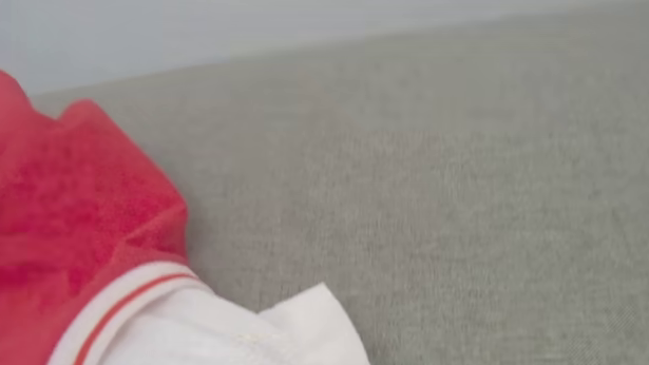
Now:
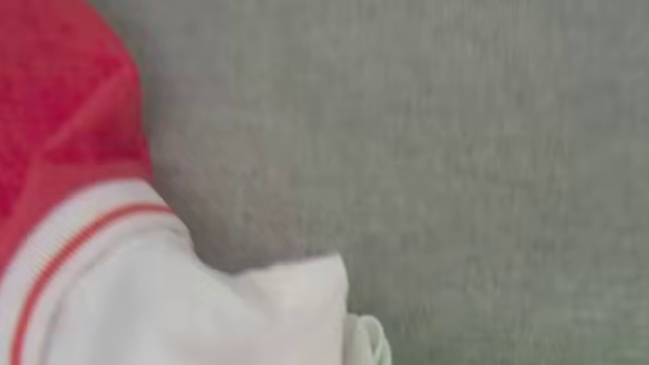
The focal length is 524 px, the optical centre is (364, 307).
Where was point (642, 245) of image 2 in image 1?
[545, 288]
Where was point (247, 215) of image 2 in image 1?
[260, 294]
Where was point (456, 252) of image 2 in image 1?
[414, 304]
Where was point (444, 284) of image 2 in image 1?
[407, 324]
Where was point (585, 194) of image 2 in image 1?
[501, 263]
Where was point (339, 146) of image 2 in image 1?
[328, 249]
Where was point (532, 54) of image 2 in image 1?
[456, 192]
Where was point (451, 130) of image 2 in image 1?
[405, 235]
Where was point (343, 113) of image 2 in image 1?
[330, 231]
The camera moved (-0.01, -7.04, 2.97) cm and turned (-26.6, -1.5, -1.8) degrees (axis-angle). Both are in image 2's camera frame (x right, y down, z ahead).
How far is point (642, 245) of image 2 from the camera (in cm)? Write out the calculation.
In image 1: (545, 288)
Lens distortion: small
Corrected for the turn = (545, 288) rotated by (26.6, 1.5, 1.8) degrees = (592, 26)
Shift in y = 26 - 245 = -219 px
Pixels from centre = 26 - 307 = -281 px
Depth = (focal length * move down - pixels from centre * move ahead) / shift = (524 * (-7.04) - (-281) * 2.97) / (-219) = (-3688.96 - (-834.57)) / (-219) = -2854.39 / (-219) = 13.0 cm
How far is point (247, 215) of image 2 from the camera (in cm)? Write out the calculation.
In image 1: (260, 294)
Lens distortion: small
Corrected for the turn = (260, 294) rotated by (26.6, 1.5, 1.8) degrees = (266, 25)
Shift in y = 25 - 215 = -190 px
Pixels from centre = 25 - 307 = -282 px
Depth = (focal length * move down - pixels from centre * move ahead) / shift = (524 * (-7.04) - (-282) * 2.97) / (-190) = (-3688.96 - (-837.54)) / (-190) = -2851.42 / (-190) = 15.0 cm
